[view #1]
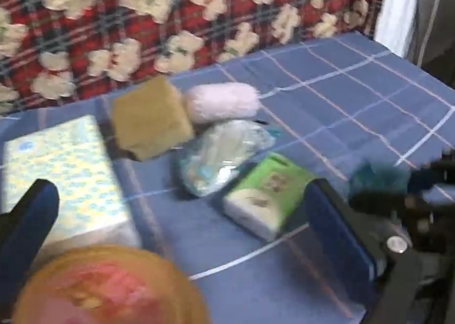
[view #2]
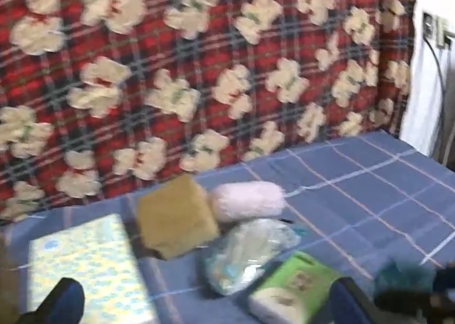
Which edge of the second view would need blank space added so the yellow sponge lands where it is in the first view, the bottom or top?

bottom

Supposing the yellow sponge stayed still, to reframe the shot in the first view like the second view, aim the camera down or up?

up

